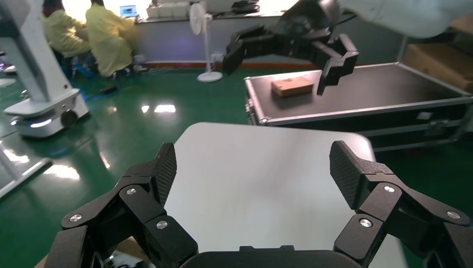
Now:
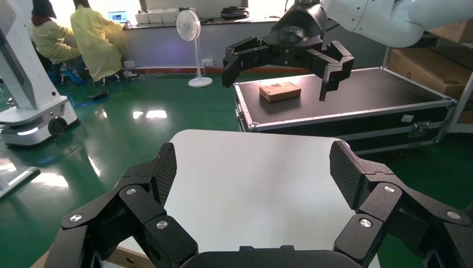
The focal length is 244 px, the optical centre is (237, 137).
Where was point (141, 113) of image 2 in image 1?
[150, 107]
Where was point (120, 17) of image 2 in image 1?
[130, 11]
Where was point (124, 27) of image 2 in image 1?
[134, 21]
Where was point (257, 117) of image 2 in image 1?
[268, 112]
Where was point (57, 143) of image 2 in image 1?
[69, 136]
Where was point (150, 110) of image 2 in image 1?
[159, 104]
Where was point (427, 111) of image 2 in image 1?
[446, 108]
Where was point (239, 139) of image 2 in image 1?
[249, 133]
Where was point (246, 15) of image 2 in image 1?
[257, 10]
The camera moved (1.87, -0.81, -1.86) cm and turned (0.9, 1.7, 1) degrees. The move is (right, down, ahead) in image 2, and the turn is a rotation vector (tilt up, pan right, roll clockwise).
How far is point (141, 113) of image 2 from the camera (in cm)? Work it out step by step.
Same point in image 1: (150, 107)
Lens distortion: small
With the camera's turn undone = (150, 107) rotated by (-0.9, -1.7, -1) degrees = (141, 112)
Parallax in y = 112 - 113 = -1 px, too small to triangulate
Depth by eye ≈ 259.1 cm
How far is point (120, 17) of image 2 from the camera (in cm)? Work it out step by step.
Same point in image 1: (130, 11)
Lens distortion: small
With the camera's turn undone = (130, 11) rotated by (-0.9, -1.7, -1) degrees = (120, 16)
Parallax in y = 16 - 17 = -1 px, too small to triangulate
Depth by eye ≈ 328.6 cm
